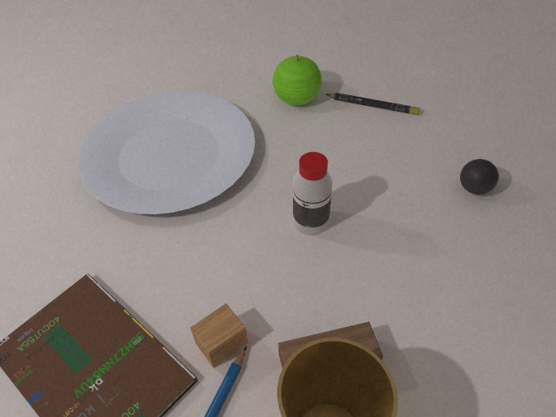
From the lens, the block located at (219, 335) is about 18.7 in away.
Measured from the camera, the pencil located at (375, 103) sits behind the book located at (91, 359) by 9.5 in.
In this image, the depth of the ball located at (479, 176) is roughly 23.5 in.
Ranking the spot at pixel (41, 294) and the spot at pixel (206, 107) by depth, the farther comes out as the spot at pixel (206, 107).
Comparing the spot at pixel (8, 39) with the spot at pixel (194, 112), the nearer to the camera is the spot at pixel (194, 112).
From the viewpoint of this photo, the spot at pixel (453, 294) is 21.3 in away.
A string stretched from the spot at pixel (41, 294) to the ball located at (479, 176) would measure 20.3 in.
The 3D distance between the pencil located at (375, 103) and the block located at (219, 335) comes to 16.5 in.
